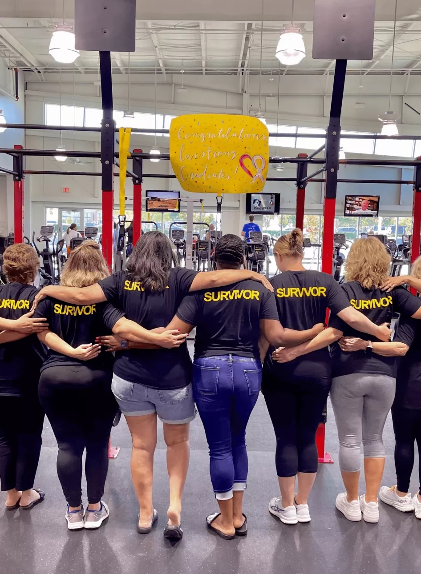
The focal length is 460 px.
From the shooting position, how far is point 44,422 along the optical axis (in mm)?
4030

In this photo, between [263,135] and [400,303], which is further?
[263,135]

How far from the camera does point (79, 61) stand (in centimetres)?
1350

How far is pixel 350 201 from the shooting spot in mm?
7406

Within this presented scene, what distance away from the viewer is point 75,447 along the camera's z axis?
7.79 ft

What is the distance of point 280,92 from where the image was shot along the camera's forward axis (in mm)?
15060

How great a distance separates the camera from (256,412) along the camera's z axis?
4.26 metres

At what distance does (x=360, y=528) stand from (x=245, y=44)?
12129 millimetres

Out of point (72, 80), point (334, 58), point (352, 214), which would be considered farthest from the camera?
point (72, 80)

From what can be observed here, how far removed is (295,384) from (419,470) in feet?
3.10

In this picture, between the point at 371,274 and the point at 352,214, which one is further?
the point at 352,214

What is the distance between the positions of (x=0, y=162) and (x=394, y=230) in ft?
44.2

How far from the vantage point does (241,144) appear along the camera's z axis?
114 inches

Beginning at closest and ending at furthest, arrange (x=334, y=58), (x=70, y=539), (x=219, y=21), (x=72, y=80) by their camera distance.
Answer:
(x=70, y=539) < (x=334, y=58) < (x=219, y=21) < (x=72, y=80)

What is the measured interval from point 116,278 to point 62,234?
15.4 metres

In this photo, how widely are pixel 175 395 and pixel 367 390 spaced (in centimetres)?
102

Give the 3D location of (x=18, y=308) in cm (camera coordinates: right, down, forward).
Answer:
(-102, 12, 243)

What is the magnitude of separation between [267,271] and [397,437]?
28.0 feet

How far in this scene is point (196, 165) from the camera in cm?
291

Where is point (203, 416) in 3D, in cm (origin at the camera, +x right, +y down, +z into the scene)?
(-3, 66, 232)

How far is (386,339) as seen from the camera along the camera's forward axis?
242cm

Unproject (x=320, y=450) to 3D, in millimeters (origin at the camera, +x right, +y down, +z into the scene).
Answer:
(777, 1152, 3229)

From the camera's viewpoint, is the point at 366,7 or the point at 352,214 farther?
the point at 352,214
